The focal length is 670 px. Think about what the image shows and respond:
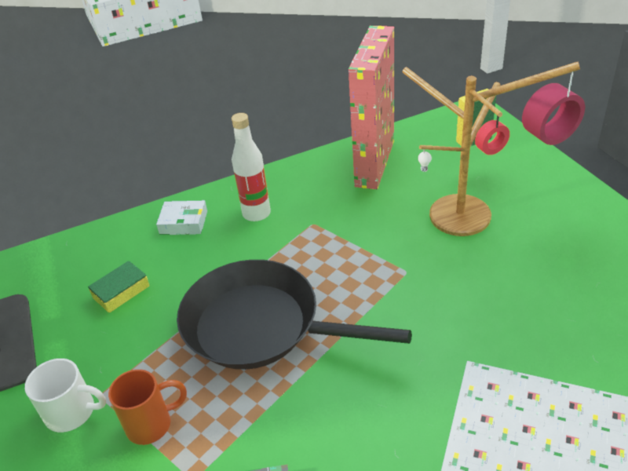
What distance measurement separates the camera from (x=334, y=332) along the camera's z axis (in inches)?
43.18

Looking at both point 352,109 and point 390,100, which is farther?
point 390,100

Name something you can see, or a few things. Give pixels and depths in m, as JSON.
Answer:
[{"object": "mug", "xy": [66, 405], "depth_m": 1.017}, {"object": "sponge", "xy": [118, 286], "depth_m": 1.238}, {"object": "box", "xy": [372, 105], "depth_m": 1.307}]

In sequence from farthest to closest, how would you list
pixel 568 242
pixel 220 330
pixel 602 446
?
pixel 568 242 > pixel 220 330 > pixel 602 446

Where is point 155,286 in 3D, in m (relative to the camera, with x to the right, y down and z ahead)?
(-0.300, 0.097, 1.275)

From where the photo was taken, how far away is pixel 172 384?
100.6 cm

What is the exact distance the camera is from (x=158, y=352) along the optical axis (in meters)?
1.154

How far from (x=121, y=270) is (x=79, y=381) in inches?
11.17

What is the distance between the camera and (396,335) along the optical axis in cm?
105.2

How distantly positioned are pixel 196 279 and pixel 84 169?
1.739m

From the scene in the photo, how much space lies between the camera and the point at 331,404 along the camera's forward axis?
1.049 meters

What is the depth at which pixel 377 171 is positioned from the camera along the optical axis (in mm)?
1419

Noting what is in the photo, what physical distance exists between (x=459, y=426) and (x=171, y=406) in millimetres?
438

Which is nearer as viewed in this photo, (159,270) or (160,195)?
(159,270)

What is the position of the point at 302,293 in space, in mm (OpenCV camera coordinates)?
(-20, 102, 1198)

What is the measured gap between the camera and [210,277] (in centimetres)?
122.7

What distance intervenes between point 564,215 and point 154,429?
34.11 inches

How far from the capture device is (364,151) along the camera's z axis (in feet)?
4.545
